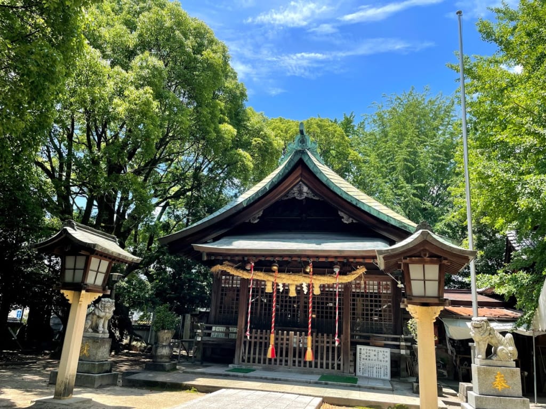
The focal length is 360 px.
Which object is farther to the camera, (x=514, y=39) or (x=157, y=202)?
(x=157, y=202)

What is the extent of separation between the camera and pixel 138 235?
771 inches

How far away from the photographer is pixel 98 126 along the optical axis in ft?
45.3

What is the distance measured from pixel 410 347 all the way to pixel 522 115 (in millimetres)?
7118

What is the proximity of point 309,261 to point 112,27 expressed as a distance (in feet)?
39.2

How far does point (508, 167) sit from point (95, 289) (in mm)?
10532

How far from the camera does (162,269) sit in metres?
16.6

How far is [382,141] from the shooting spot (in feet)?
96.5

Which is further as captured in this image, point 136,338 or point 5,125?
point 136,338

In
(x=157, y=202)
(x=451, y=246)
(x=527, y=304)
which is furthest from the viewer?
(x=157, y=202)

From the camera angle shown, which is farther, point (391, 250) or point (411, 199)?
point (411, 199)

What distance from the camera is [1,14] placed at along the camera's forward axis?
7406mm

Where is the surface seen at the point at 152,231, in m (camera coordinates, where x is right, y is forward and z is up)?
(-5.11, 15.41, -1.16)

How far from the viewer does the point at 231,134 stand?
16.0 metres

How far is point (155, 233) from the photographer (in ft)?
51.4

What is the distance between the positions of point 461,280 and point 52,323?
21.5m

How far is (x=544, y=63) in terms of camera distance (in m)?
10.1

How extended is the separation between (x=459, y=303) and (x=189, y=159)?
1321 cm

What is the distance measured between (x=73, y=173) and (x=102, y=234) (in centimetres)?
670

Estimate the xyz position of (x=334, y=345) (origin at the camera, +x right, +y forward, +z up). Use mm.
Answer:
(1759, 10438, -4070)

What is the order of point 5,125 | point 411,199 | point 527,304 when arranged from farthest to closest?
point 411,199 > point 527,304 > point 5,125

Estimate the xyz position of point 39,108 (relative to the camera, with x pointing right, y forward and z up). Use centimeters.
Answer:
(-551, 856, 227)

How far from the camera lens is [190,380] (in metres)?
8.67
